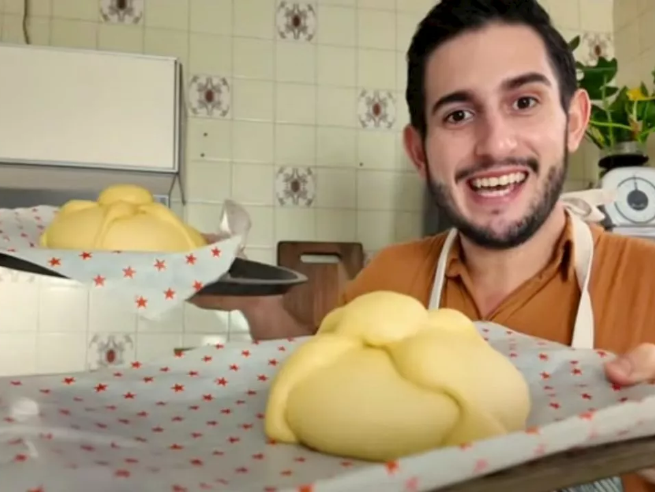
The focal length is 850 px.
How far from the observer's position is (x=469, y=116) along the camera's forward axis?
98 cm

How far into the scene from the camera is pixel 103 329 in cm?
193

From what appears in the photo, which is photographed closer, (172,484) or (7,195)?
(172,484)

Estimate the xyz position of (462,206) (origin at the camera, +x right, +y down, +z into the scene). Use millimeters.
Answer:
(158, -47, 986)

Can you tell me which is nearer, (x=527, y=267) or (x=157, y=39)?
(x=527, y=267)

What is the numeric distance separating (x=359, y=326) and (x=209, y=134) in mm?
1448

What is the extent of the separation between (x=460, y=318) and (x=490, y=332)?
0.17 meters

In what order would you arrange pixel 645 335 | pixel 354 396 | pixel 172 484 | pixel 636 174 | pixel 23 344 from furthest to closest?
pixel 23 344 → pixel 636 174 → pixel 645 335 → pixel 354 396 → pixel 172 484

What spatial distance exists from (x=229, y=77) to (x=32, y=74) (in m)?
0.59

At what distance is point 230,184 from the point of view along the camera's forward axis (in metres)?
2.02

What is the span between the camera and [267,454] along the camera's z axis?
61cm

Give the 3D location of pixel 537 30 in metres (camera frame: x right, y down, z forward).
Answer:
(0.25, -0.26, 1.00)

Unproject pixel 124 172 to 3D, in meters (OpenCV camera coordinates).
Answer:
(-0.37, -0.14, 1.58)

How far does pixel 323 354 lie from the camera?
2.14ft

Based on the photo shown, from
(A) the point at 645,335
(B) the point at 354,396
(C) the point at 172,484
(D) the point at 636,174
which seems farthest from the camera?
(D) the point at 636,174

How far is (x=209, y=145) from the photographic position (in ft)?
6.64

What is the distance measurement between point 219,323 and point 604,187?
93cm

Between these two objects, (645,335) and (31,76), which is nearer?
(645,335)

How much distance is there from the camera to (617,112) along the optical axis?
1.75 m

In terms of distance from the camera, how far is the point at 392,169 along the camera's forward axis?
211 centimetres

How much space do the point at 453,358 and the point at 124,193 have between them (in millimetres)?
580

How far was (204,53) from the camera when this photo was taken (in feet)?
6.73

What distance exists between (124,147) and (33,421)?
3.40 ft
